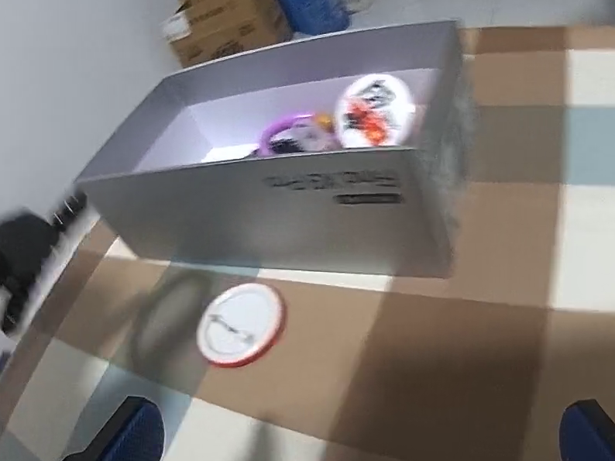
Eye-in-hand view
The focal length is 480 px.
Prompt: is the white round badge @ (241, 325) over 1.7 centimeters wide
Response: Yes.

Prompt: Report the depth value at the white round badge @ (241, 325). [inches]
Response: The white round badge @ (241, 325) sits about 7.6 inches away.

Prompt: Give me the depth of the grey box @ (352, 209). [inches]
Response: I'd say 6.4 inches.

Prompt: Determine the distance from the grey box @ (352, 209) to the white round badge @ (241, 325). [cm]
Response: It's about 7.1 centimeters.

